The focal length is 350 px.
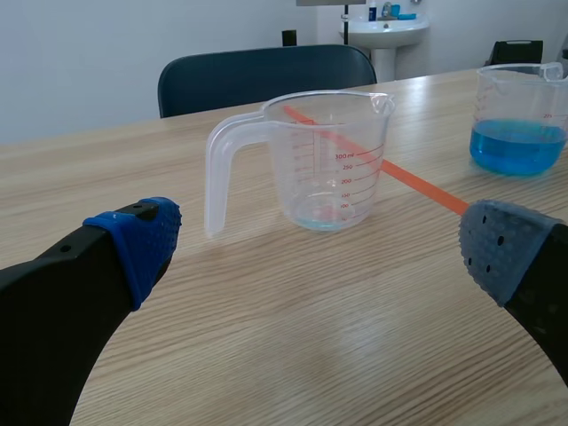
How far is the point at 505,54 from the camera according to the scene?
6.400 ft

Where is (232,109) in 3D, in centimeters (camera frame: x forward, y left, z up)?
(59.8, 9.3, 18.8)

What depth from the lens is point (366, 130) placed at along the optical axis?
215mm

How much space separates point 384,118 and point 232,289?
14.5 cm

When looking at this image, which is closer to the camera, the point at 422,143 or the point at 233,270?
the point at 233,270

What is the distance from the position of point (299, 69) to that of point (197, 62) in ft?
0.666

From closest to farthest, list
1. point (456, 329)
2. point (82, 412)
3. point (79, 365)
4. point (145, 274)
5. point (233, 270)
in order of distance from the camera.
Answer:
point (79, 365)
point (145, 274)
point (82, 412)
point (456, 329)
point (233, 270)

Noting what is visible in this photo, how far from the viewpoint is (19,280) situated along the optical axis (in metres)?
0.058

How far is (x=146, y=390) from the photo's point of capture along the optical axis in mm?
162

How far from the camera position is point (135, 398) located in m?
0.158

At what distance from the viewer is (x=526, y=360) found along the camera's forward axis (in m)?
0.165

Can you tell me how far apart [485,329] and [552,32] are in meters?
2.746

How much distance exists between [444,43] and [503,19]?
0.355 meters

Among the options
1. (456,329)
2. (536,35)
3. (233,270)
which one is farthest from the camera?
(536,35)

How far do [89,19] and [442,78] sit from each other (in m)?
1.168

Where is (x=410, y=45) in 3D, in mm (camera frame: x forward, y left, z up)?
(2106, -750, 1058)

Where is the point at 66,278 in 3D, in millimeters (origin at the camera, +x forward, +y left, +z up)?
(68, 43, -12)

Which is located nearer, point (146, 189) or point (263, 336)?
point (263, 336)

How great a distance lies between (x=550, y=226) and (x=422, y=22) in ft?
7.861

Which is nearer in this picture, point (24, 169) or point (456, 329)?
point (456, 329)

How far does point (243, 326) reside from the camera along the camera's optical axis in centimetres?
19.2

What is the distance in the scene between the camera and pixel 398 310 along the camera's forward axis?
196mm

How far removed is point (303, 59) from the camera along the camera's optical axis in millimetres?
718
